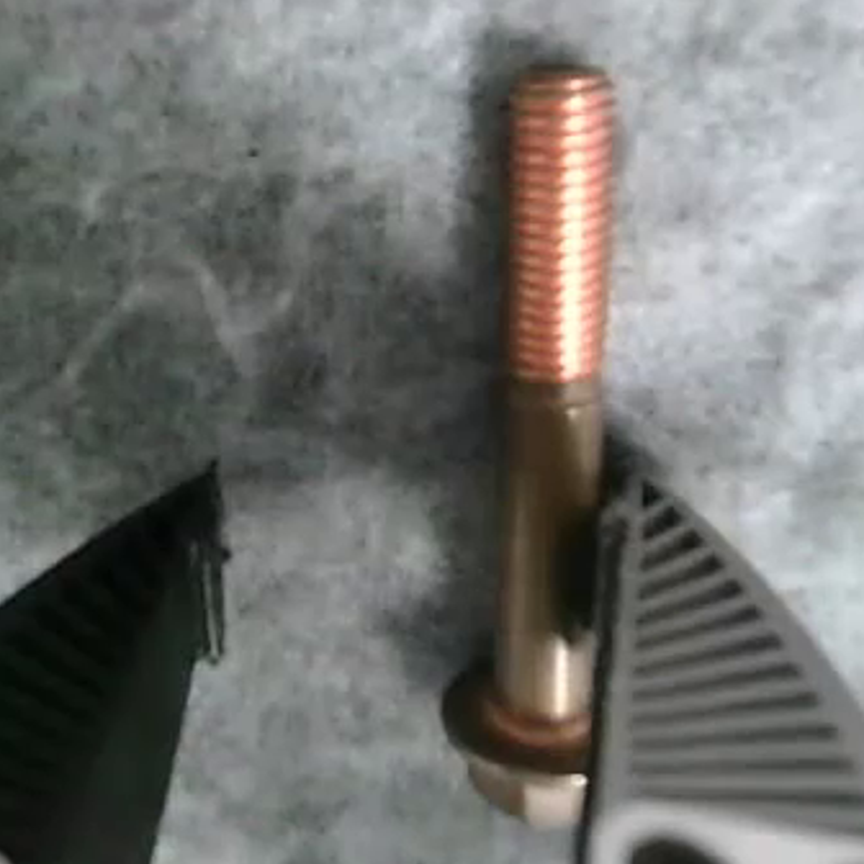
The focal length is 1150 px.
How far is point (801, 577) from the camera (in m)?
0.121
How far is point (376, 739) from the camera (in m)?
0.129
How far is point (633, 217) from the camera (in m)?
0.107
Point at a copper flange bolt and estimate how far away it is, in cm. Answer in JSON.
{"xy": [515, 713], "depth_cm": 11.7}
